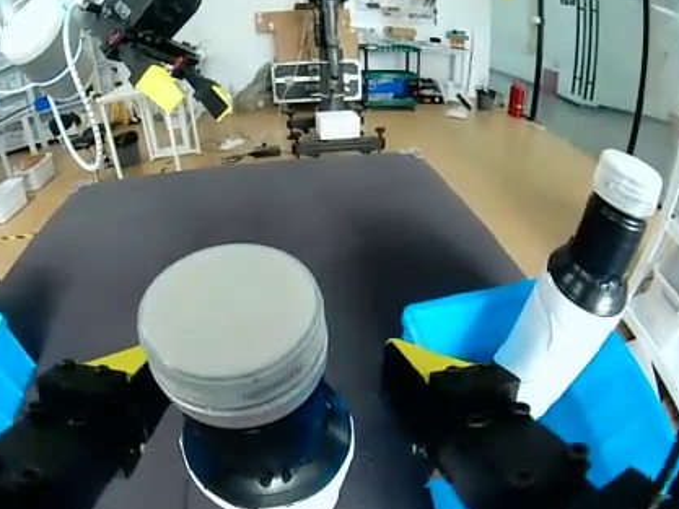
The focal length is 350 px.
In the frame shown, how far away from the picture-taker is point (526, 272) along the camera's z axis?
153.0cm

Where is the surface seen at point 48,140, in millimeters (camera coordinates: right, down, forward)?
(-3466, -1318, 2865)

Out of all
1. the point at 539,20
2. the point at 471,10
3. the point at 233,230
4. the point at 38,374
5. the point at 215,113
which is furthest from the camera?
the point at 471,10

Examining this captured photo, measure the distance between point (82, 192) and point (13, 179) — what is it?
2453mm

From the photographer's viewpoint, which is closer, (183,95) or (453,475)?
(453,475)

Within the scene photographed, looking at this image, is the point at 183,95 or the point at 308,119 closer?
the point at 183,95

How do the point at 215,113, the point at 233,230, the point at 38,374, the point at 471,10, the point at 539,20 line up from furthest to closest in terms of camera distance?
1. the point at 471,10
2. the point at 539,20
3. the point at 233,230
4. the point at 215,113
5. the point at 38,374

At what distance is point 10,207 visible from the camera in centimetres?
167.0

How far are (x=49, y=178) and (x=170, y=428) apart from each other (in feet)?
10.34

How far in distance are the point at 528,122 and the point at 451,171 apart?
79.27 inches

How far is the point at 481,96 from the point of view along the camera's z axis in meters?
3.64

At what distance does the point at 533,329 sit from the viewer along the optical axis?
177 millimetres

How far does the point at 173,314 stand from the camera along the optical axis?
0.06 meters

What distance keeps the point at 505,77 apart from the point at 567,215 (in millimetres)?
2757

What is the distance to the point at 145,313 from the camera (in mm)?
61

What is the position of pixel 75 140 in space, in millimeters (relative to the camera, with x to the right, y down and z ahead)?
(-1859, -788, 1823)

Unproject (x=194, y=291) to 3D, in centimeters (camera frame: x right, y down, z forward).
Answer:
(-2.9, 0.8, 6.5)

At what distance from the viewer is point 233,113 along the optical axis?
3370 mm

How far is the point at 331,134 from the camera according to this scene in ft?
7.57

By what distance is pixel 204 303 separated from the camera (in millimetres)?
64

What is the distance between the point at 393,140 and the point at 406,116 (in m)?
0.77

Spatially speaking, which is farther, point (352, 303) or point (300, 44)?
point (300, 44)

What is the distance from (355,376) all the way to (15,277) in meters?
0.46
